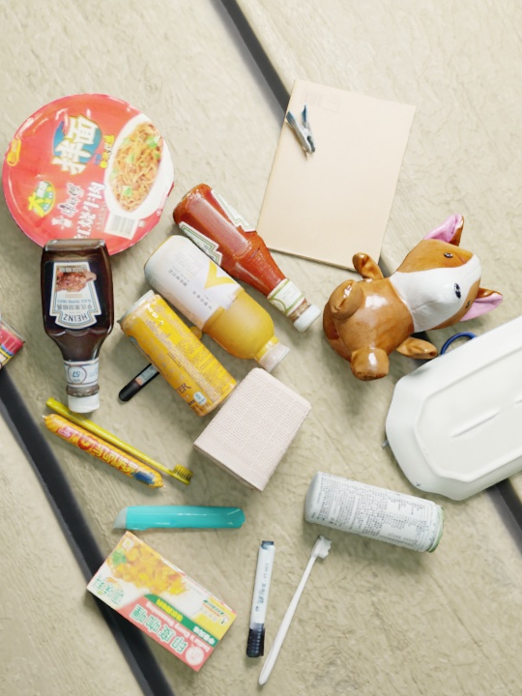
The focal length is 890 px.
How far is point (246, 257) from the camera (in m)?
0.993
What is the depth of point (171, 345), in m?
0.967
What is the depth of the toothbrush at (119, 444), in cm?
102.4
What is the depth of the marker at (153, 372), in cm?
103.4
